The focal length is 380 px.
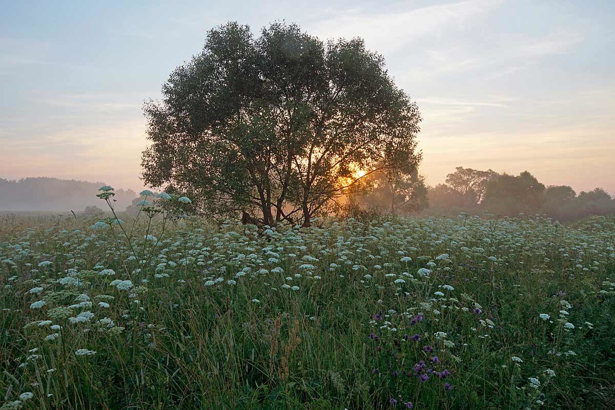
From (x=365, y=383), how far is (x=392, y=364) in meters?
0.80

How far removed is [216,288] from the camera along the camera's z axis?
6.98 metres

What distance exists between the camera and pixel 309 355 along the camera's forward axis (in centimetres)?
454

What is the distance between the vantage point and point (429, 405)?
3.96m

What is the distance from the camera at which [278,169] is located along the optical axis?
15.8 metres

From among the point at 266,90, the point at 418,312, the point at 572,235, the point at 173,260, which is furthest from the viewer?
the point at 266,90

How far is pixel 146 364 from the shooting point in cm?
425

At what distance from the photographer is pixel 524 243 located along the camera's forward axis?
11570 millimetres

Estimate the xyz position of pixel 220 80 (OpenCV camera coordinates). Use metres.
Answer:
(-3.82, -5.43, 16.52)

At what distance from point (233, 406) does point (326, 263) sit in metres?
5.09

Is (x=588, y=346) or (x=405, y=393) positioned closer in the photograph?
(x=405, y=393)

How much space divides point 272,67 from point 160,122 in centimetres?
579

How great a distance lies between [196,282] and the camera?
23.7 ft

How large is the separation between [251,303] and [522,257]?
7809mm

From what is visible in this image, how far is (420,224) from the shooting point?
15000mm

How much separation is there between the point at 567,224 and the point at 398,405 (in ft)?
108

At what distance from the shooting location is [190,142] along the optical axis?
17.4 m

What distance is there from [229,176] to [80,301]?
1053 centimetres

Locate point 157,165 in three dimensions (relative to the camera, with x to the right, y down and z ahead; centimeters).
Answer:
(-673, -176, 1698)

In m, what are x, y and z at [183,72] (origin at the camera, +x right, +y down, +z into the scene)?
(-5.59, -5.98, 17.08)

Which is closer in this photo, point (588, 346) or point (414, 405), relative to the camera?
point (414, 405)

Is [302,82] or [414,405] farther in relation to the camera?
[302,82]

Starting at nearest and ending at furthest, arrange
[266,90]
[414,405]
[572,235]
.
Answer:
1. [414,405]
2. [572,235]
3. [266,90]
